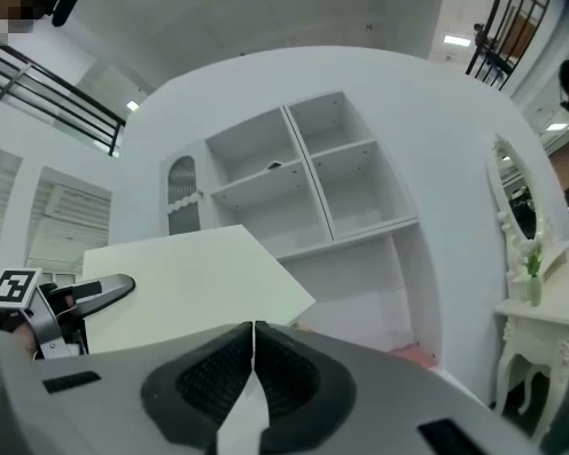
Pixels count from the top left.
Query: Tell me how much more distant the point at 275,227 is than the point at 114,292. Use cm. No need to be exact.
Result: ~68 cm
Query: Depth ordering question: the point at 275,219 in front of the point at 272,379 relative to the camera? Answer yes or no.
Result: no
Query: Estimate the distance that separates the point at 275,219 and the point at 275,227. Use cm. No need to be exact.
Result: ~4 cm
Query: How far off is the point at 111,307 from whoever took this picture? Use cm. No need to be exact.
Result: ~12 cm
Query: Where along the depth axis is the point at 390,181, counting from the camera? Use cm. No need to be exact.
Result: ~58 cm
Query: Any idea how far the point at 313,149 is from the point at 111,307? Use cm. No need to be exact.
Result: ~96 cm
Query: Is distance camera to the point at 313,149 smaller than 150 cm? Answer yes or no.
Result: yes
